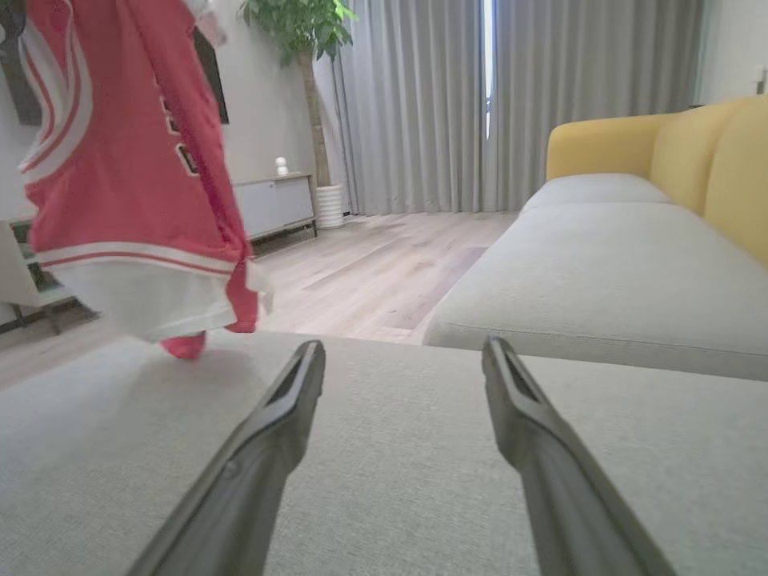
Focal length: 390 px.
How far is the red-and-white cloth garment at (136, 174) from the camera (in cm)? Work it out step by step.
Real span ~ 15.9 cm
Edges: (26, 194), (226, 159)
Span in the image = sqrt((226 - 26)**2 + (194 - 159)**2) = 203 px
Depth = focal length * real span / span in the image = 390 * 15.9 / 203 = 30.5 cm
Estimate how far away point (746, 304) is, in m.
0.532
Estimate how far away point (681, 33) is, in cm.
264.1
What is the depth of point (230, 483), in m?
0.066
